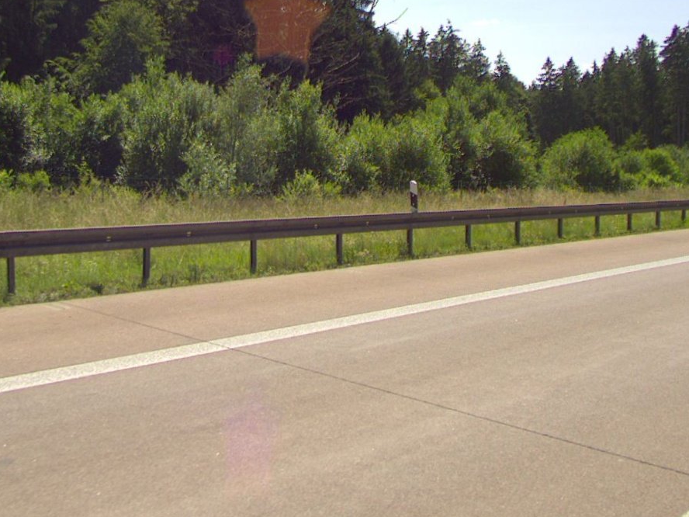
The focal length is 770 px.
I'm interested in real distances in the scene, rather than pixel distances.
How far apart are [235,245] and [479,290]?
523 cm

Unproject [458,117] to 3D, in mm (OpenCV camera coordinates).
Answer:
(7682, -9376, 54361)

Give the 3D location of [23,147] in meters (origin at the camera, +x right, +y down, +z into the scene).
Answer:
(-16.15, -5.24, 36.65)

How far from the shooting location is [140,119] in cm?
3443

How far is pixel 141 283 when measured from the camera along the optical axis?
9.86 metres

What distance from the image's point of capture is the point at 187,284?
32.0 feet

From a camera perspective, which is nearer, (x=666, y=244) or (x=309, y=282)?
(x=309, y=282)

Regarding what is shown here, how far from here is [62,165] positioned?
36574mm

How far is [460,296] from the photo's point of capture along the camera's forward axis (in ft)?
31.3

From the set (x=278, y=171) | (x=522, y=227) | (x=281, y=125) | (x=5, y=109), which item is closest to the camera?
(x=522, y=227)

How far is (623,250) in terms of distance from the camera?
1568 centimetres

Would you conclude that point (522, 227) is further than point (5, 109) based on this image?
No

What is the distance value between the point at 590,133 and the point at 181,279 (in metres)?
65.4

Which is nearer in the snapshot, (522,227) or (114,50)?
(522,227)

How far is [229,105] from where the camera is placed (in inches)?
1337

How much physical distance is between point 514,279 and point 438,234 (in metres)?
4.82

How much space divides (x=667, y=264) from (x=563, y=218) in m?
9.67

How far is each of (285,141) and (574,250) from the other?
2333 centimetres

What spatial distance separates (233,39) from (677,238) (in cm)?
4442

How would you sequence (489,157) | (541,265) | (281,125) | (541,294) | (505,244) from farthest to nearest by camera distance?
(489,157) > (281,125) > (505,244) > (541,265) > (541,294)

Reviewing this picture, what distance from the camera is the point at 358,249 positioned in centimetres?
1377

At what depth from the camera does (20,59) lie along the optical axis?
50.1m

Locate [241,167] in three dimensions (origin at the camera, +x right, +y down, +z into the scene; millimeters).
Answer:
(-4645, -3927, 34454)
